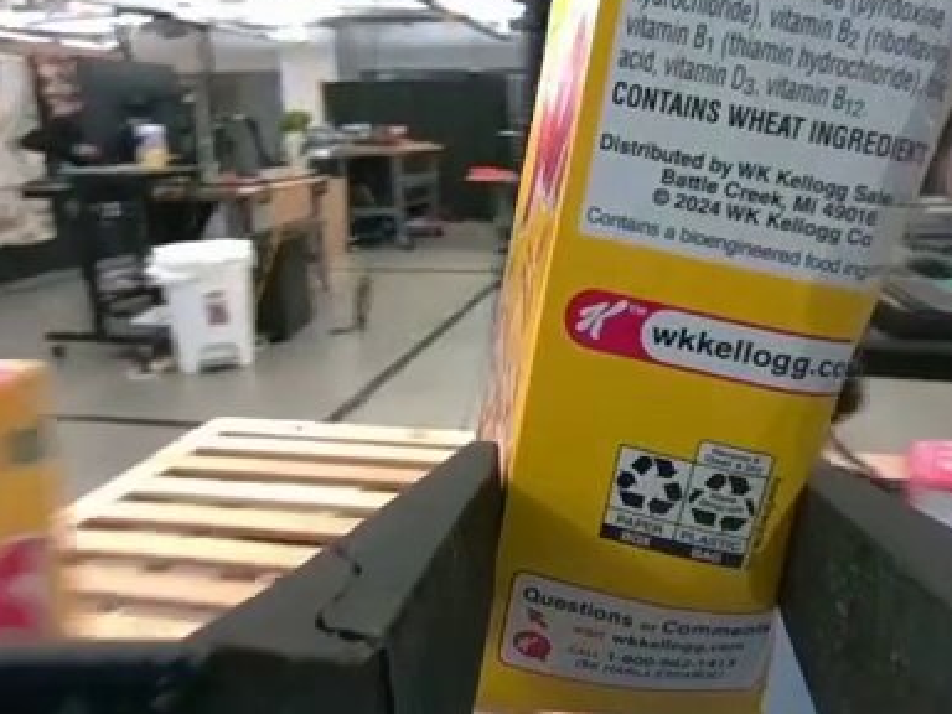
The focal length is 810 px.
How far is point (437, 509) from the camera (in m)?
0.08
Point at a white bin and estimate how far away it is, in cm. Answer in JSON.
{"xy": [202, 268], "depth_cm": 369.7}
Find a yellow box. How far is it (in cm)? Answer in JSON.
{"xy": [769, 6], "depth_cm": 7.6}
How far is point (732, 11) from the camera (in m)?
0.08
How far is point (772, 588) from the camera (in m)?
0.10
